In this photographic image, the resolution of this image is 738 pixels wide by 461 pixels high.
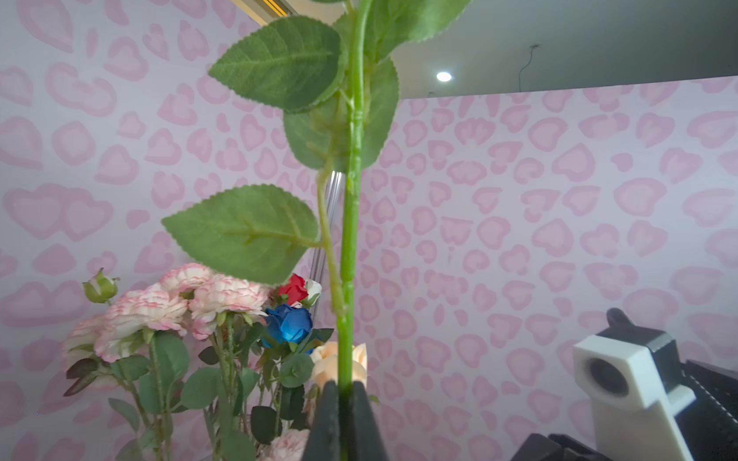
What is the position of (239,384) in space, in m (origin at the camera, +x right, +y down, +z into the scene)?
(-0.120, 0.132, 0.261)

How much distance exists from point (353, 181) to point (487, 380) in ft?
2.442

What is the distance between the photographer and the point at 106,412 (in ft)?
1.569

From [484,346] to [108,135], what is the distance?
2.728 ft

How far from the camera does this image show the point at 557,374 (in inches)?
25.42

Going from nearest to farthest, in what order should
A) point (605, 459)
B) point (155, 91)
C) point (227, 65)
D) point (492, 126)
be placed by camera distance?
point (227, 65)
point (605, 459)
point (155, 91)
point (492, 126)

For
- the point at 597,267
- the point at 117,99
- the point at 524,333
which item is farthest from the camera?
the point at 524,333

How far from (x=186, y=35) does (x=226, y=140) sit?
0.185m

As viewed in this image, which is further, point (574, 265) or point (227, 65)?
point (574, 265)

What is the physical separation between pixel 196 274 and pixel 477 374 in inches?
25.62

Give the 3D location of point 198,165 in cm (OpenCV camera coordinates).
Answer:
(-34.6, -12.3, 56.7)

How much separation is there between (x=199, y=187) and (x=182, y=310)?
1.249ft

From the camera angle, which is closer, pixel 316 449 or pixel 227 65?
pixel 316 449

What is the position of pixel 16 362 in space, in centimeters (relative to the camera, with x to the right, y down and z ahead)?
(-50.3, 17.6, 37.2)

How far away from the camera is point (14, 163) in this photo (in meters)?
0.348

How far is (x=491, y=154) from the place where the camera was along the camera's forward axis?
2.418ft

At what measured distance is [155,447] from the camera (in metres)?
0.237

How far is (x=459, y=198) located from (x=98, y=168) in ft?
2.401

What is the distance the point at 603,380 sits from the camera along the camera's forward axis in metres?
0.190

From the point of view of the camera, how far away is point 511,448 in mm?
669

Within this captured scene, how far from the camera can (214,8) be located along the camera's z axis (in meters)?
0.551

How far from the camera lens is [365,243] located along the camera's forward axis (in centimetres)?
86.7

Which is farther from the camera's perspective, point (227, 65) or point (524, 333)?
point (524, 333)
